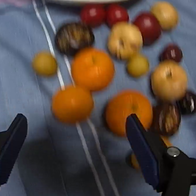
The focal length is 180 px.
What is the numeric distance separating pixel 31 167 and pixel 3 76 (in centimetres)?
10.2

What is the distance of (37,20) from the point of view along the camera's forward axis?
0.201m

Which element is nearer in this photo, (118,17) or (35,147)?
(35,147)

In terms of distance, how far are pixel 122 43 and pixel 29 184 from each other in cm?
17.6

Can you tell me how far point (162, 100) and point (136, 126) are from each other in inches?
3.96

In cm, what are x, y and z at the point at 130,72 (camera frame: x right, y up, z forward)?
(3.6, 2.8, 19.6)

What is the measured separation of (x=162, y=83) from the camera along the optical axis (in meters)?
0.185

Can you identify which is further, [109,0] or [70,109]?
[109,0]

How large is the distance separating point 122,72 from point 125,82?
13mm

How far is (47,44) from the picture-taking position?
0.640 feet

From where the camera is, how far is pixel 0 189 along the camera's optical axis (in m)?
0.143

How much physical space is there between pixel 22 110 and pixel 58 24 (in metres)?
0.119

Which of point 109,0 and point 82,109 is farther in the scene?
point 109,0

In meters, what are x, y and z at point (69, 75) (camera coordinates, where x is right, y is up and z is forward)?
(-0.031, 0.025, 0.193)

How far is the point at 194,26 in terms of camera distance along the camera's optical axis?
248 millimetres

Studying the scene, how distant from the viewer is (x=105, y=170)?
0.552 ft

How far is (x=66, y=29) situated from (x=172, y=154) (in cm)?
16.1

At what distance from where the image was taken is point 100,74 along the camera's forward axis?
16.9 cm

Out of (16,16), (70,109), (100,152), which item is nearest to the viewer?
(70,109)

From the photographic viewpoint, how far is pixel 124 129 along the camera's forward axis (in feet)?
0.521

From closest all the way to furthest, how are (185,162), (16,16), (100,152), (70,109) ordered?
(185,162) < (70,109) < (100,152) < (16,16)

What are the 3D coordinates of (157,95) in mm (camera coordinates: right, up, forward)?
(67, 1, 193)

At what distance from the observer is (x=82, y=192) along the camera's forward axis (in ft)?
0.517
